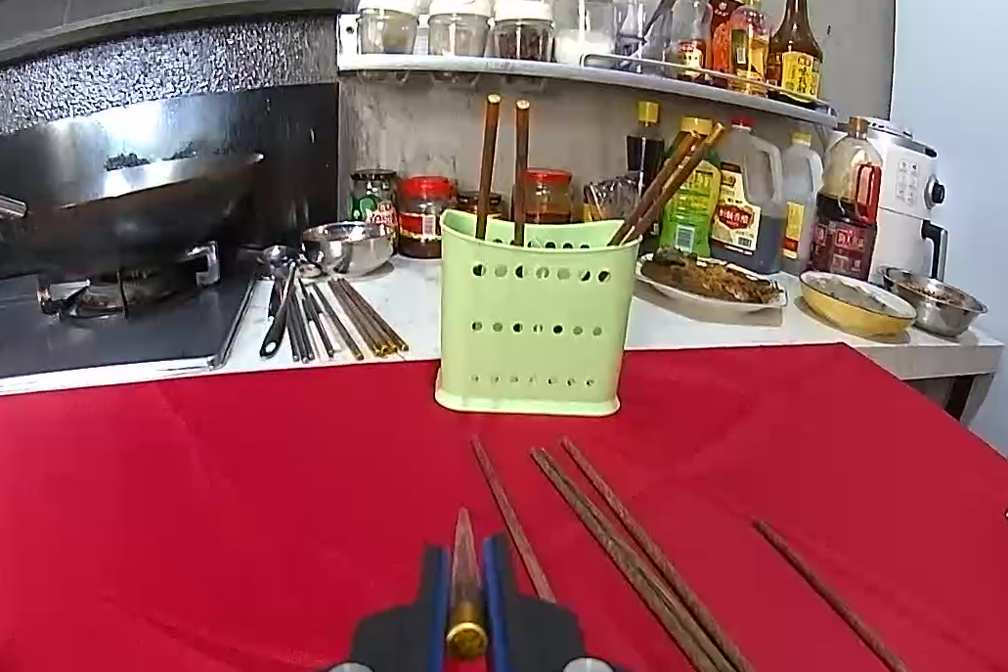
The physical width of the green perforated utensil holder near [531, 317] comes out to five inches.
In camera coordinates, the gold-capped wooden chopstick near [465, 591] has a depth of five inches.
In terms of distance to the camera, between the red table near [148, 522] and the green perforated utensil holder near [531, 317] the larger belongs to the green perforated utensil holder.
